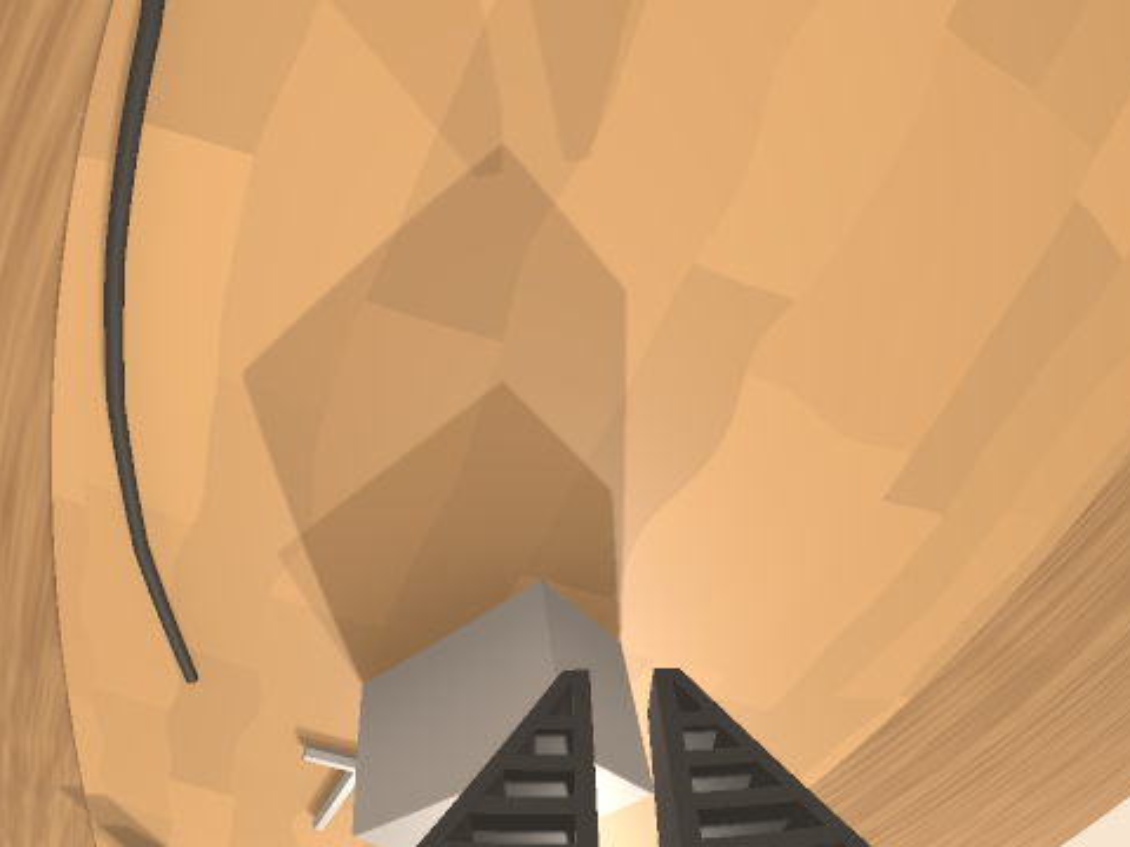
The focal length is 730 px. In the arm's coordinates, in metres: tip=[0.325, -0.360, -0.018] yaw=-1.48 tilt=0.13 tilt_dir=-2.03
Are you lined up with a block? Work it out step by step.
Block: pixel (479, 704)
Where the gripper would land: (573, 474)
Gap right in the picture: about -0.024 m
Gap up in the picture: about -0.045 m
Picture right, in the arm's axes = (cos(yaw), sin(yaw)) = (cos(-1.48), sin(-1.48)) = (0.091, -0.996)
Picture up, in the arm's axes = (-sin(yaw), cos(yaw)) = (0.996, 0.091)
Move = gap right * picture right + gap up * picture up = -0.024 * (0.091, -0.996) + (-0.045) * (0.996, 0.091) = (-0.047, 0.020) m
Target = tip + move = (0.325, -0.360) + (-0.047, 0.020) = (0.278, -0.340) m
Length of the move = sqrt((-0.047)^2 + 0.020^2) = 0.051 m
Lined up (within 0.02 m)? 0.051 >= 0.02, so no
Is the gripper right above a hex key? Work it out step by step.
Hex key: pixel (342, 784)
Where the gripper would land: (573, 474)
Gap right in the picture: about -0.077 m
Gap up in the picture: about -0.125 m
Picture right, in the arm's axes = (cos(yaw), sin(yaw)) = (cos(-1.48), sin(-1.48)) = (0.091, -0.996)
Picture up, in the arm's axes = (-sin(yaw), cos(yaw)) = (0.996, 0.091)
Move = gap right * picture right + gap up * picture up = -0.077 * (0.091, -0.996) + (-0.125) * (0.996, 0.091) = (-0.132, 0.065) m
Target = tip + move = (0.325, -0.360) + (-0.132, 0.065) = (0.193, -0.295) m
Length of the move = sqrt((-0.132)^2 + 0.065^2) = 0.147 m
Lined up (within 0.02 m)? 0.147 >= 0.02, so no
